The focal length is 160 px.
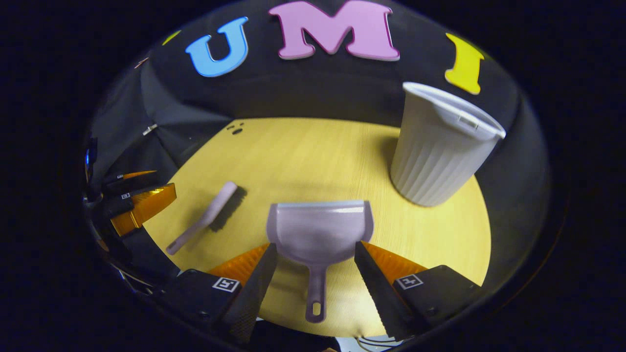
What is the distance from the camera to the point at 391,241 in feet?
0.871

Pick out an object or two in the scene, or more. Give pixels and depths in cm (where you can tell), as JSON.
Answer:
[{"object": "white ribbed garbage bin", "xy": [440, 151]}, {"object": "matching dustpan", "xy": [320, 230]}, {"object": "broom", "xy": [211, 217], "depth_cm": 28.3}]

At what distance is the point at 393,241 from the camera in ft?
0.866

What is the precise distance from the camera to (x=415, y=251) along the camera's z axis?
0.788ft
